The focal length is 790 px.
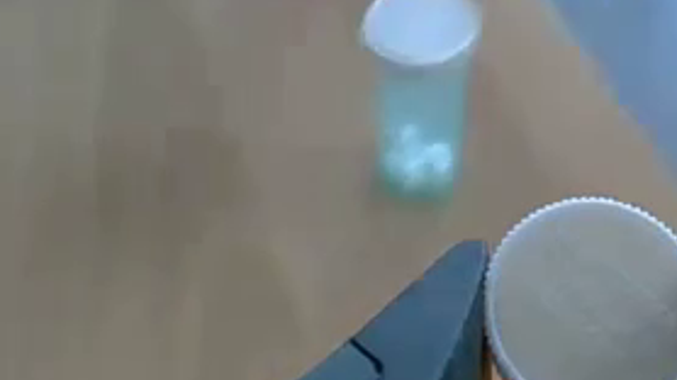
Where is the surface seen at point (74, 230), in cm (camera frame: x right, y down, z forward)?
(-6.9, 1.0, 23.3)

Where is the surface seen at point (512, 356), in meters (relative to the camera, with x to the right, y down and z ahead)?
(0.020, 0.019, 0.089)

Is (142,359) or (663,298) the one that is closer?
(663,298)

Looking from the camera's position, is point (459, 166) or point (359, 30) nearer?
point (459, 166)

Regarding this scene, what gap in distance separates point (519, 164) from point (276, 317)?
0.082m

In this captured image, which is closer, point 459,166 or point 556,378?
point 556,378

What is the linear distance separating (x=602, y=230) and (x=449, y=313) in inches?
0.99

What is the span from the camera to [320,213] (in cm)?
22.9

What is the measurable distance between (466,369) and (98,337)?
15.7cm

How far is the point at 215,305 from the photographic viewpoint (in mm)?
217

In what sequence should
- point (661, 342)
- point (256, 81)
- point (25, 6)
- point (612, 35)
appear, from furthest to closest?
point (612, 35)
point (25, 6)
point (256, 81)
point (661, 342)

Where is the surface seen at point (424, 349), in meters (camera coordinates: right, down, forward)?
(0.008, 0.015, 0.073)

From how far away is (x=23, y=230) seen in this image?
23.5 centimetres

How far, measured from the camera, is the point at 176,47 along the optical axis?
0.267m

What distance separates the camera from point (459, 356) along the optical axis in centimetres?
7.3

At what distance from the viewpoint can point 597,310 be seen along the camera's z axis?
0.089 meters

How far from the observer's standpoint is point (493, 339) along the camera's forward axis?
0.295ft

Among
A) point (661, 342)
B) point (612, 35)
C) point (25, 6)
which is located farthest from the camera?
point (612, 35)

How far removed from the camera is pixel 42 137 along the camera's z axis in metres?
0.251

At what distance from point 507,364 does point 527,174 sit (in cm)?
14.9

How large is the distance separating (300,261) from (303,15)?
0.302ft

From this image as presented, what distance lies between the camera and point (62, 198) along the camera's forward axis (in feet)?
0.784

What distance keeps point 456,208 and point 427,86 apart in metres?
0.051
